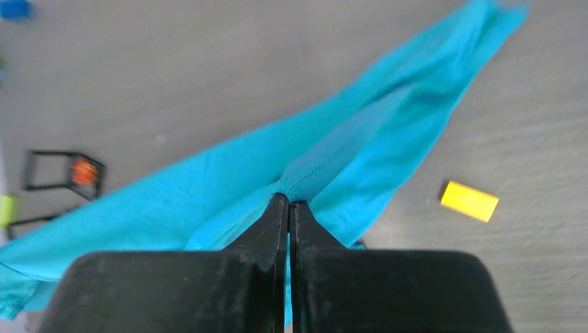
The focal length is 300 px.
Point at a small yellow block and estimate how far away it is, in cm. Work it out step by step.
Pixel: (464, 199)
Opposite edges: (464, 214), (474, 188)
Size in pixels = sqrt((474 - 464)**2 + (214 - 188)**2) = 28 px
Actual size ~ 2.9 cm
Depth = focal length * actual size / size in pixels = 300 * 2.9 / 28 = 31.1 cm
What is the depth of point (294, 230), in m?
0.097
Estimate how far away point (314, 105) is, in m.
0.379
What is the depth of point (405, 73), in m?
0.313
